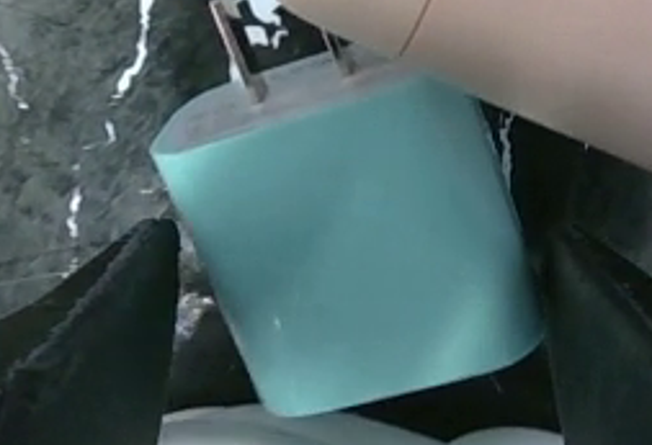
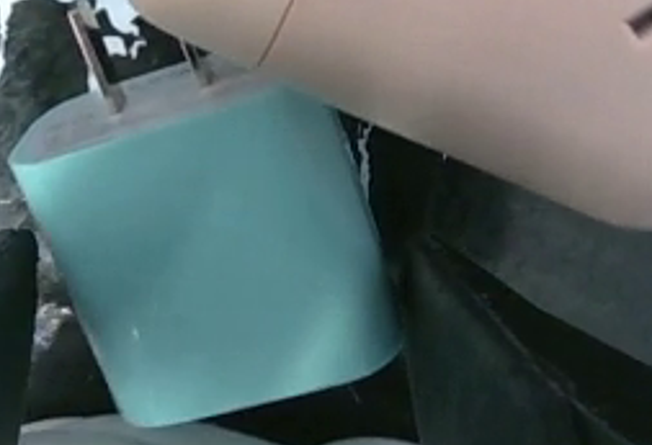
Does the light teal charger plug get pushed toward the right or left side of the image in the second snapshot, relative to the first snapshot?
Left.
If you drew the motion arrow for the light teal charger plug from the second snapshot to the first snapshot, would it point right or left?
Right.
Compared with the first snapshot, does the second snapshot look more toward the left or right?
Right.
